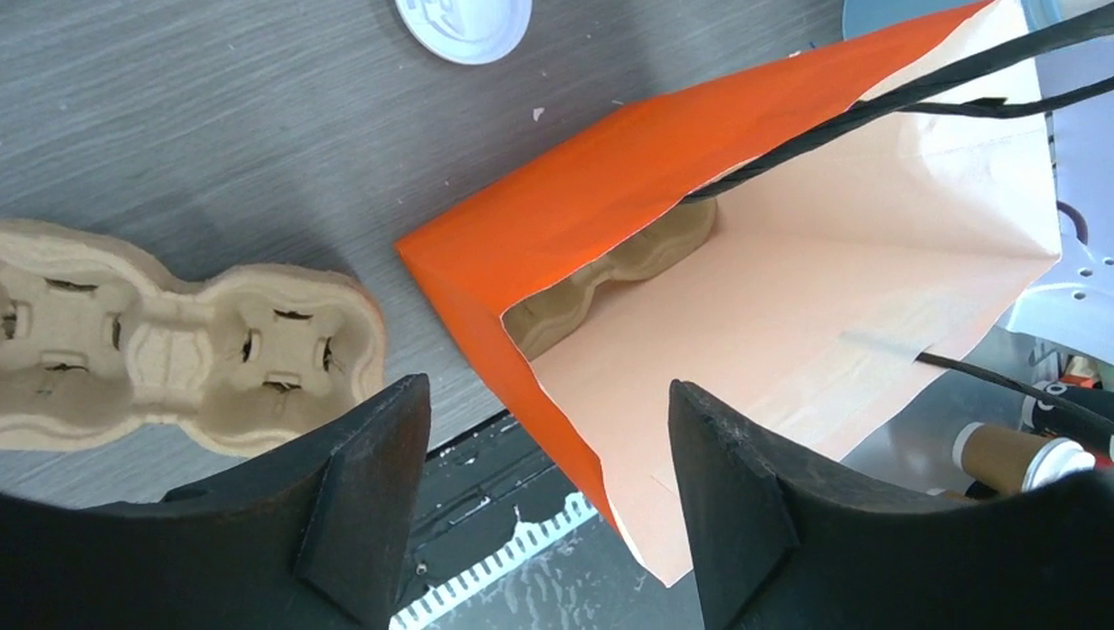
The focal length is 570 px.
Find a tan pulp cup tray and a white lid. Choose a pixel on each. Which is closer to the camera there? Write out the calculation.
Tan pulp cup tray: at (238, 357), depth ≈ 32.8 cm
White lid: at (469, 29), depth ≈ 37.0 cm
Comparison: 32.8 < 37.0
Closer: tan pulp cup tray
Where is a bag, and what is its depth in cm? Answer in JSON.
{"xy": [879, 230], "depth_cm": 29.4}
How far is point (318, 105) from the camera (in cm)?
35.3
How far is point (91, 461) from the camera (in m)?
0.345
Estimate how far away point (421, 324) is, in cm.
40.6
